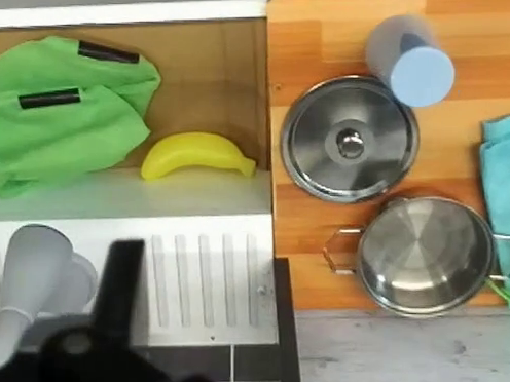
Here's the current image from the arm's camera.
Prompt: If the blue-grey cup is dragged toward the silver lid, which side of the blue-grey cup leads, right or left?
Response: left

Prompt: If I pad the canvas so the blue-grey cup ends up centred, which side needs the extra padding, left or right?
Response: right

Prompt: To lose sight of the pot at x=427, y=257 as quickly as possible by panning, which way should the camera go, right or left?
Response: left

